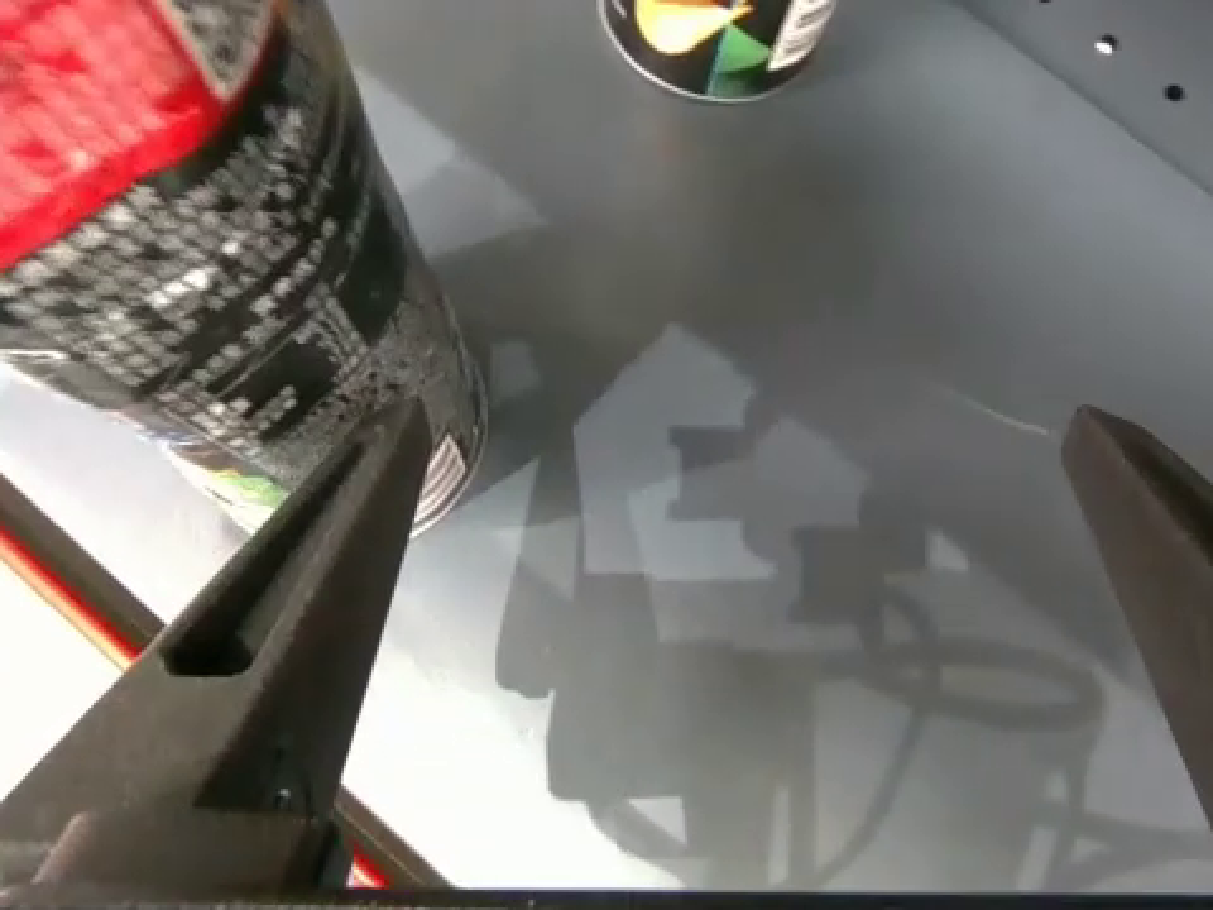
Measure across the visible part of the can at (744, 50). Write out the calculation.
Actual span ≈ 6.1 cm
Opposite edges: (622, 50), (812, 50)
Apparent span = 812 − 622 = 190 px
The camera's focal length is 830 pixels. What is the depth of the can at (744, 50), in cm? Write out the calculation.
Depth = focal length × actual span / apparent span = 830 × 6.1 / 190 = 26.6 cm
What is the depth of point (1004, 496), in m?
0.243
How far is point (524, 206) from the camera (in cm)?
25.2
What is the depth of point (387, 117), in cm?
25.5
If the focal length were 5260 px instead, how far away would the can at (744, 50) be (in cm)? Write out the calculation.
Depth = focal length × actual span / apparent span = 5260 × 6.1 / 190 = 168.9 cm
